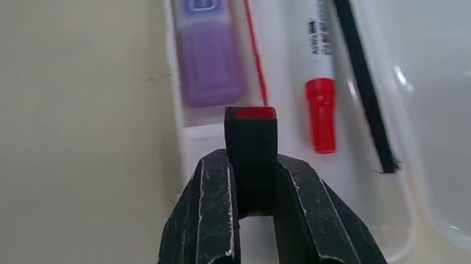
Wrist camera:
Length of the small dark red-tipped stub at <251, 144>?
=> approximately 1.1 in
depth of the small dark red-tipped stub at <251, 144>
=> approximately 3.4 in
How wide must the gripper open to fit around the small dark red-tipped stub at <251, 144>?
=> approximately 0.5 in
